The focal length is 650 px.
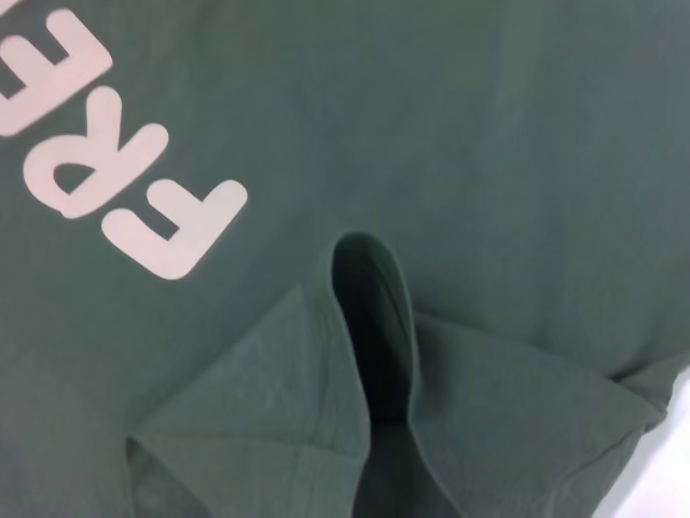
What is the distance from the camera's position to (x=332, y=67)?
0.918ft

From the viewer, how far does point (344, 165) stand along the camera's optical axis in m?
0.267

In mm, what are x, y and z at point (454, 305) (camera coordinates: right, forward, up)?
(40, 256, -17)

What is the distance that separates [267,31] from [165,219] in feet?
0.307

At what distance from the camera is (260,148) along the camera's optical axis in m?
0.262

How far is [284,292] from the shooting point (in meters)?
0.247

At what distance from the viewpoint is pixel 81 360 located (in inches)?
8.97

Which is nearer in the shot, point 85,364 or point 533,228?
point 85,364

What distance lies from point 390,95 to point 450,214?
59 mm

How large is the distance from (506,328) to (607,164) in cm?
9.3

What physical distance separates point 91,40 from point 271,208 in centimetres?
9.9

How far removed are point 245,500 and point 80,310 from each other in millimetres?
88

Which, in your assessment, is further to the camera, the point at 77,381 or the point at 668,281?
the point at 668,281

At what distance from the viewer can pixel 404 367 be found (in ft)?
0.785

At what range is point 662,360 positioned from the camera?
0.267m

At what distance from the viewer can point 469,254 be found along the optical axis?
0.264 meters

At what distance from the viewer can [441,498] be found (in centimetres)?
23.6

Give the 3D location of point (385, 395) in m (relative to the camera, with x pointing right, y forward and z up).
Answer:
(0.013, 0.239, -0.049)

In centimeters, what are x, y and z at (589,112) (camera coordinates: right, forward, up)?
(10.7, 29.6, 6.7)

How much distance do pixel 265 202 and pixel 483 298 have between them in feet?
0.308

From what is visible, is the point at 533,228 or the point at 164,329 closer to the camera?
the point at 164,329
